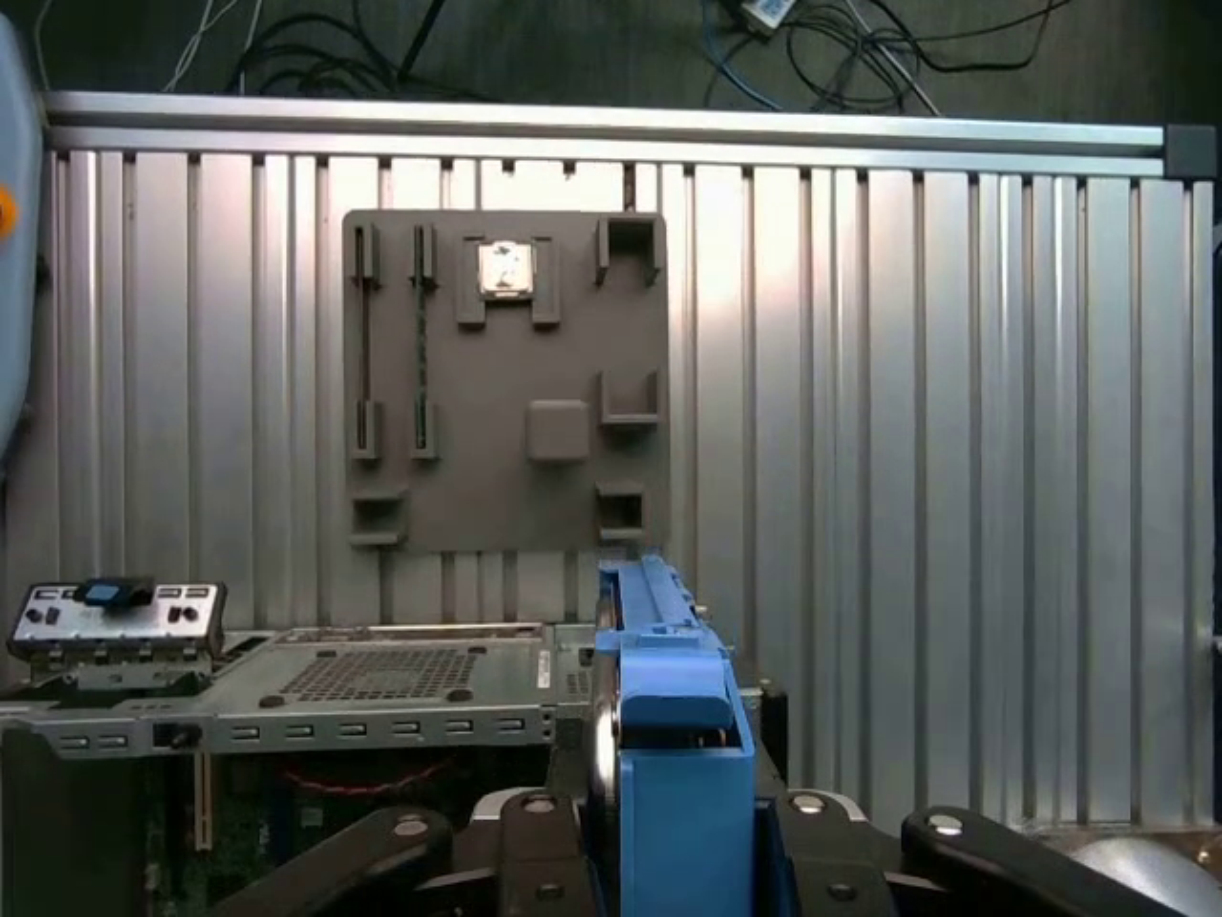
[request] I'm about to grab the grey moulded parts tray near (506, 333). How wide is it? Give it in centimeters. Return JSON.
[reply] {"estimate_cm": 20.1}
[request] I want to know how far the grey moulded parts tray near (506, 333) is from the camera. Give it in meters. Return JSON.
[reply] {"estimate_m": 0.482}
